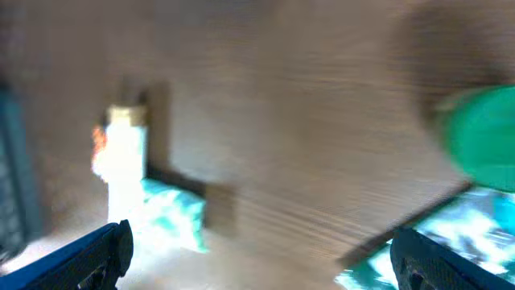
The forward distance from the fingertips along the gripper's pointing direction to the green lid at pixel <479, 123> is 8 centimeters.
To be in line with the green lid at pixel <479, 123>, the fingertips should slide 14 centimeters right.
